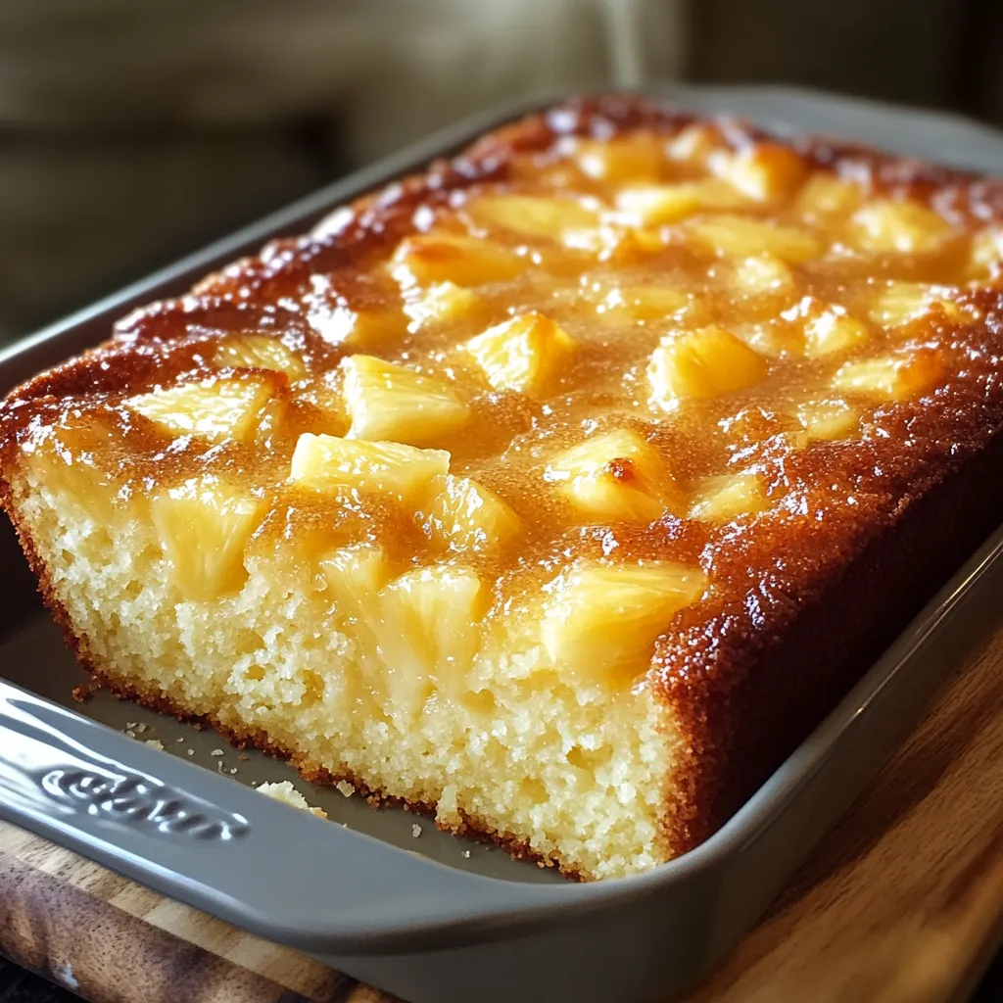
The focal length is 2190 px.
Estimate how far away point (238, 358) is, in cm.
42.2
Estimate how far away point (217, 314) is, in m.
0.44
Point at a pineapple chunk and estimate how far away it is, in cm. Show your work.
Position in the image: (613, 618)
Endpoints: (547, 652), (701, 572)
Span in the image = √((701 − 547)² + (652 − 572)²) = 174 px
Physical span ≈ 2.8 cm
Depth = focal length × physical span / span in the image = 2190 × 2.8 / 174 = 35.2 cm
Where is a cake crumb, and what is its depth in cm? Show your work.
Position in the image: (289, 796)
Endpoints: (262, 784), (326, 815)
Span in the image = √((326 − 262)² + (815 − 784)²) = 71 px
Physical span ≈ 1.2 cm
Depth = focal length × physical span / span in the image = 2190 × 1.2 / 71 = 37.0 cm
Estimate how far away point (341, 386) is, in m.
0.41
